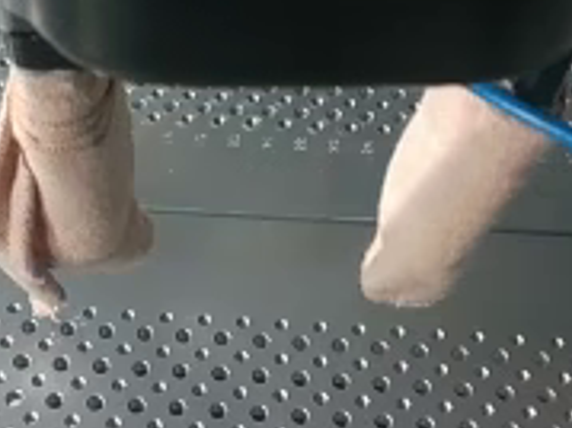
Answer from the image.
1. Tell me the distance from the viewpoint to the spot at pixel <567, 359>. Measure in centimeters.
50.7 cm
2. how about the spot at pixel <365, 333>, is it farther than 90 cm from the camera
no
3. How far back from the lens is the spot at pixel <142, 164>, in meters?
0.563 m
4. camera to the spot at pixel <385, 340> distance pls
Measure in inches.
19.9 in
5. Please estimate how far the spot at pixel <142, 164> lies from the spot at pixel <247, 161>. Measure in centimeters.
6.2 cm
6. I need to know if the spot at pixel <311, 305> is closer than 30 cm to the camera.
no
